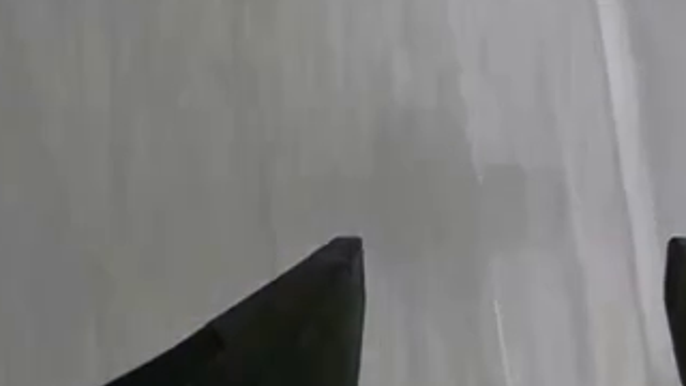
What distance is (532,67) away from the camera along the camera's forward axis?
24.8 cm

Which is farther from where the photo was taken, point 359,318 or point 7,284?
point 7,284

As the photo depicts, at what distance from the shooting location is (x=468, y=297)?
0.843 ft

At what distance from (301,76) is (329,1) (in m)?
0.030

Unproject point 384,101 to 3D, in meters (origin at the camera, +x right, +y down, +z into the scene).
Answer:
(0.016, -0.034, 0.256)

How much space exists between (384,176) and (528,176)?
0.053 meters

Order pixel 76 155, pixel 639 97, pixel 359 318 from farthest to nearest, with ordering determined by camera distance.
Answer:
pixel 76 155 → pixel 639 97 → pixel 359 318

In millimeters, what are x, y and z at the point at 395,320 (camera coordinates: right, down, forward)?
(21, 47, 261)

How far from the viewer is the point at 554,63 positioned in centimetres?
24.7

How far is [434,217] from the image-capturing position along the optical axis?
0.257 metres

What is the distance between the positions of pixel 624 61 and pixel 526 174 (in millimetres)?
56

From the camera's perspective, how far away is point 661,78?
24.2 cm

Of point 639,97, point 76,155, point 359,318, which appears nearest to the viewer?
point 359,318

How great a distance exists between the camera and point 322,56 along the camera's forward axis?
25.8 cm

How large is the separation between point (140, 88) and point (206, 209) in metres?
0.051

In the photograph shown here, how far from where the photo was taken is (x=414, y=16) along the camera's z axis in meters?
0.253

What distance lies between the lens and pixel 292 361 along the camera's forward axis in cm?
7.3

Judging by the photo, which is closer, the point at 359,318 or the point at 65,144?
the point at 359,318

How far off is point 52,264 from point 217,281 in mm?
61

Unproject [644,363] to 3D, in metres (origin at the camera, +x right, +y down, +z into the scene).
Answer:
(0.113, 0.064, 0.250)

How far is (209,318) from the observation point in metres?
0.270

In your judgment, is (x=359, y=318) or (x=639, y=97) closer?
(x=359, y=318)
